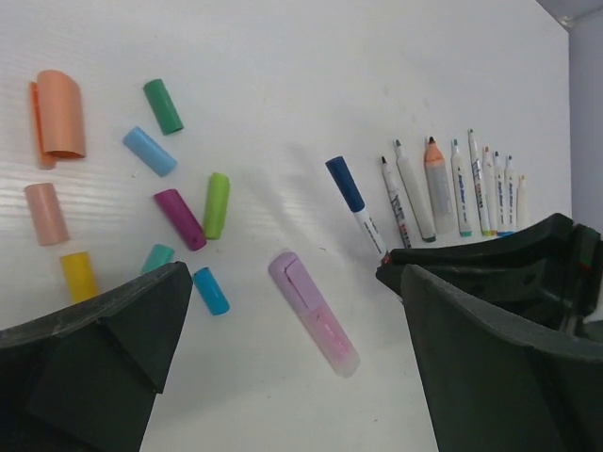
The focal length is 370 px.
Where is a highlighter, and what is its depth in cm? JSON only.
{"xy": [292, 278], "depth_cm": 26.0}
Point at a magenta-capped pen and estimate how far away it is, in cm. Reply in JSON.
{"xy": [171, 201], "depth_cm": 21.7}
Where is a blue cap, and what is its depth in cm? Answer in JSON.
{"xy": [335, 165], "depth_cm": 23.5}
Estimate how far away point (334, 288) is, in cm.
30.6
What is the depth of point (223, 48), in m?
0.250
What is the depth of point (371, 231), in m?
0.267
